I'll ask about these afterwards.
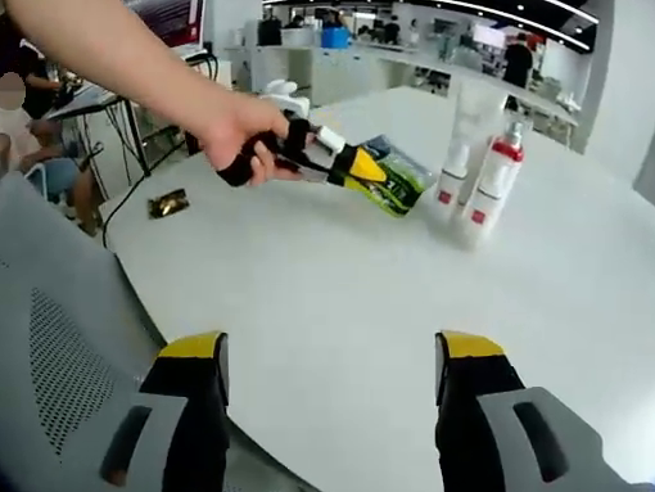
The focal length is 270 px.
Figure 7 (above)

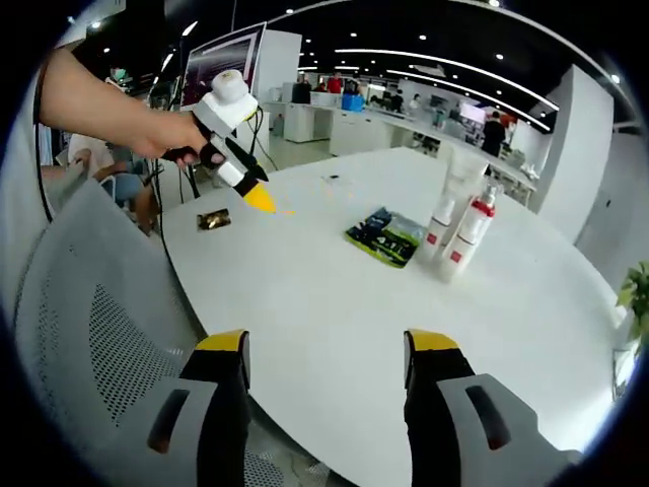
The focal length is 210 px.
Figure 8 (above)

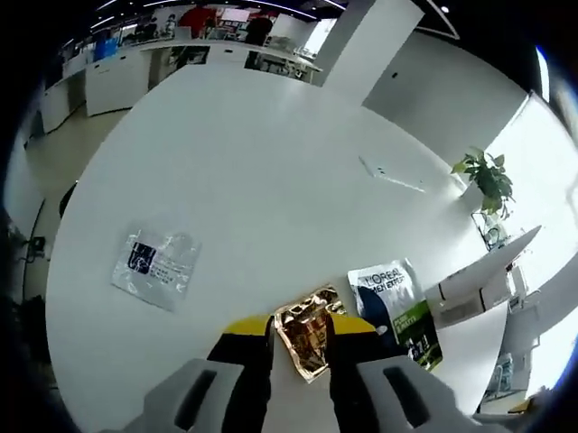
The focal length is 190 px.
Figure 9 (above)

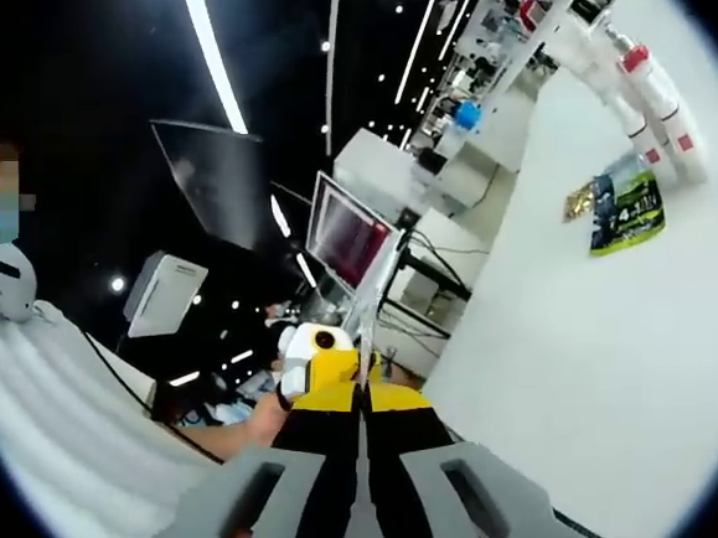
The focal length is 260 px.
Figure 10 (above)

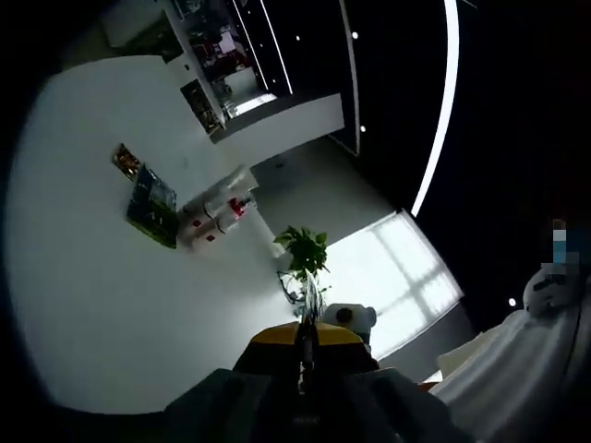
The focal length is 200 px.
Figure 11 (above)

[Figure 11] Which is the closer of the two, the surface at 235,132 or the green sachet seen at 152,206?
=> That's the green sachet seen at 152,206.
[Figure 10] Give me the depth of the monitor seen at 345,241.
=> It's 699mm away.
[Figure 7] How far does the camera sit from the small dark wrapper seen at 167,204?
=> Around 340mm.
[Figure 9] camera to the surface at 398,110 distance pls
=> It's roughly 2198mm from the lens.
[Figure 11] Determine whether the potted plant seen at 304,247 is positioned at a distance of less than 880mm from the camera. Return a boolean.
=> false
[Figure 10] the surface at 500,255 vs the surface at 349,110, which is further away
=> My answer is the surface at 349,110.
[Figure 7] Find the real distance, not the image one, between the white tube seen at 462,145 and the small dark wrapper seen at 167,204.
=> approx 391mm
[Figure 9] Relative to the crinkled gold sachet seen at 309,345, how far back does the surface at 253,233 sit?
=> By about 39mm.
